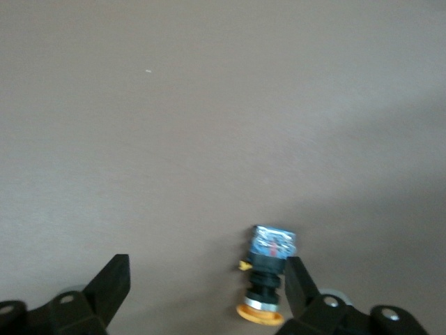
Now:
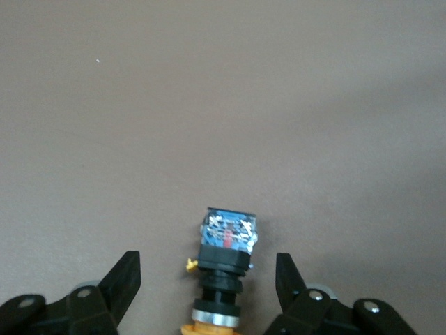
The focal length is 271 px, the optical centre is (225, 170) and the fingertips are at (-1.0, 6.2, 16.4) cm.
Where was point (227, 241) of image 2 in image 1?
[273, 251]
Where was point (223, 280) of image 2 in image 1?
[268, 279]
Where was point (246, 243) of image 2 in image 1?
[287, 253]
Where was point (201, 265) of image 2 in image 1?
[253, 268]
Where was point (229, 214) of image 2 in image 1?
[275, 230]
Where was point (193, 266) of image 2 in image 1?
[246, 268]
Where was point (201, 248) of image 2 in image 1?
[253, 255]
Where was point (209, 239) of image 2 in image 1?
[259, 249]
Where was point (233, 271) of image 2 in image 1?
[276, 273]
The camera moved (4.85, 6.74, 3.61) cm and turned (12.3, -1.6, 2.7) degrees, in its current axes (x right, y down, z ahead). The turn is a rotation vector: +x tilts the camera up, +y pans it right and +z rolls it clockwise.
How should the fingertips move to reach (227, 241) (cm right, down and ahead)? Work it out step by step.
Match in image 1: (273, 251)
Lens distortion: small
With the camera's turn undone = (273, 251) rotated by (-12.3, 1.6, -2.7) degrees = (291, 318)
Parallax in y = 318 - 241 = 77 px
Pixels from centre = 318 - 170 = 148 px
Depth = (focal length × move down - pixels from centre × move ahead) / parallax = (271 × 6.74 - 148 × 3.61) / 77 = (1826.54 - 534.28) / 77 = 1292.26 / 77 = 16.8 cm
Right of the camera = (x - centre x) × depth / focal length = (227 - 225) × 16.8 / 271 = 0.1 cm
Down from the camera = (y - centre y) × depth / focal length = (241 - 170) × 16.8 / 271 = 4.4 cm
Offset = (right, down, depth) - fingertips = (0.1, 4.4, 16.8) - (-1.0, 6.2, 16.4) = (1.1, -1.8, 0.4) cm
Between the fingers? maybe
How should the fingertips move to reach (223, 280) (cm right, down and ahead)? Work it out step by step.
Match in image 1: (268, 279)
Lens distortion: small
With the camera's turn undone = (268, 279) rotated by (-12.3, 1.6, -2.7) degrees = (289, 352)
Parallax in y = 352 - 280 = 72 px
Pixels from centre = 352 - 170 = 182 px
Depth = (focal length × move down - pixels from centre × move ahead) / parallax = (271 × 6.74 - 182 × 3.61) / 72 = (1826.54 - 657.02) / 72 = 1169.52 / 72 = 16.2 cm
Right of the camera = (x - centre x) × depth / focal length = (223 - 225) × 16.2 / 271 = -0.1 cm
Down from the camera = (y - centre y) × depth / focal length = (280 - 170) × 16.2 / 271 = 6.6 cm
Offset = (right, down, depth) - fingertips = (-0.1, 6.6, 16.2) - (-1.0, 6.2, 16.4) = (0.9, 0.4, -0.2) cm
Between the fingers? yes
